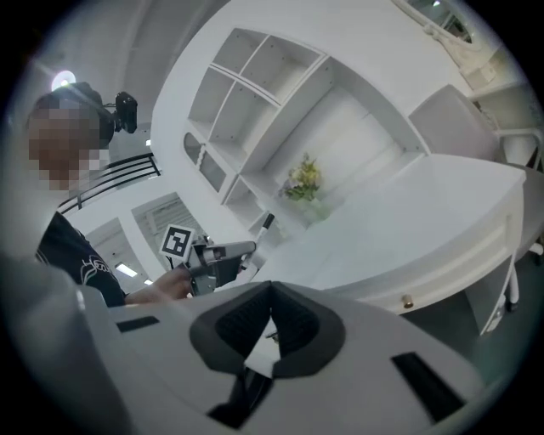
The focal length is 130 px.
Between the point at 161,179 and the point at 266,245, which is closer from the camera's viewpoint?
the point at 266,245

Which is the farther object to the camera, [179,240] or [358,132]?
[358,132]

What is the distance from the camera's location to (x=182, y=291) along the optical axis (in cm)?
20.6

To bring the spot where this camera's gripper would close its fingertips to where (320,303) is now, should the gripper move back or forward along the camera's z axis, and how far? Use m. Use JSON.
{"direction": "back", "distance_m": 0.036}

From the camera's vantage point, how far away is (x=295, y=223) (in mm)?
748

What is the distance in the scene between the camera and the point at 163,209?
81.81 inches

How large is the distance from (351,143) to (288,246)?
671 mm

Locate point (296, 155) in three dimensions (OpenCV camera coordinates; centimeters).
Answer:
(13.6, -37.1, 71.8)

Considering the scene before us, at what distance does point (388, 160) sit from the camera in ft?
1.58

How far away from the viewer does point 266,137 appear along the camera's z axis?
548 millimetres

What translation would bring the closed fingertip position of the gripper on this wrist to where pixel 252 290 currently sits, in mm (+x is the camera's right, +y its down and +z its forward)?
(-10, 4, -14)

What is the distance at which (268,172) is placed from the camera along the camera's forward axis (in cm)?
85.9

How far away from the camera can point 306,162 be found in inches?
23.48

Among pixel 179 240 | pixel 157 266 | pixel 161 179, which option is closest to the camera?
pixel 179 240

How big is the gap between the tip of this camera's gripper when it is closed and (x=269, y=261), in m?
0.72

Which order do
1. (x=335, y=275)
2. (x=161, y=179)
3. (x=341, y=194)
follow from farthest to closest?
1. (x=161, y=179)
2. (x=341, y=194)
3. (x=335, y=275)

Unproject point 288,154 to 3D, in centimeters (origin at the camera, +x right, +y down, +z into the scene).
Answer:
(9.2, -39.0, 73.5)

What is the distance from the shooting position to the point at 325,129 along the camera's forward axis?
0.58 metres

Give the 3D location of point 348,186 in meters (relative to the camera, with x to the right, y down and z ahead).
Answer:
(0.420, -0.174, 0.645)

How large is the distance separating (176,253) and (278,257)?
57.9cm

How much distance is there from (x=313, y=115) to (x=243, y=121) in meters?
0.46

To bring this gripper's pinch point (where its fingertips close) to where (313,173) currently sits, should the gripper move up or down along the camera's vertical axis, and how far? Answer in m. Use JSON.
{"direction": "up", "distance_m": 0.274}

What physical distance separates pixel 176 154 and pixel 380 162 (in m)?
2.07

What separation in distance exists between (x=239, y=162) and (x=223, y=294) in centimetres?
78.5

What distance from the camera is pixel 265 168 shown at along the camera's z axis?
854mm

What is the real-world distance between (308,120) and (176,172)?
5.980 ft

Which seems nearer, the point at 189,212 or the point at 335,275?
the point at 335,275
